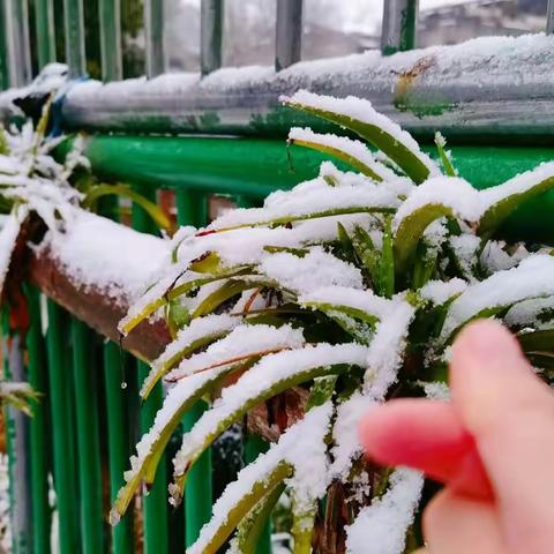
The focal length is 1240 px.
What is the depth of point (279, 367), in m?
0.690
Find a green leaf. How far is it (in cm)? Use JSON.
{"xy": [375, 140], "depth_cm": 75.4}
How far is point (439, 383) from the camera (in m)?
0.652
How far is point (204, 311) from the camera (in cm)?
79.9
